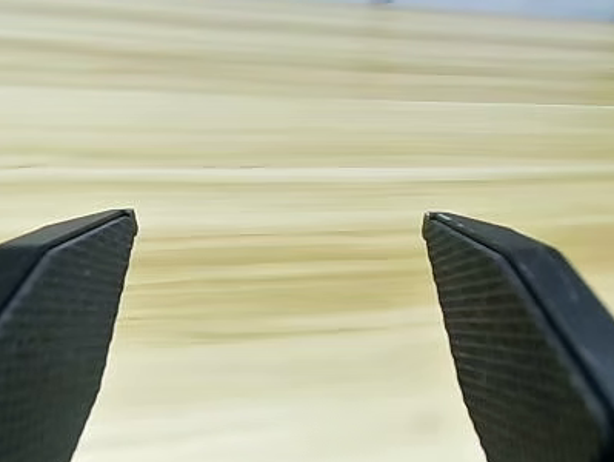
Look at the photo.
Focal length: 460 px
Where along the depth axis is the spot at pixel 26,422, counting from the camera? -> 0.063 meters.
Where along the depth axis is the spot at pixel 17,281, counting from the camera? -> 0.062 meters.
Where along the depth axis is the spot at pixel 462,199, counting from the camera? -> 0.343 meters.
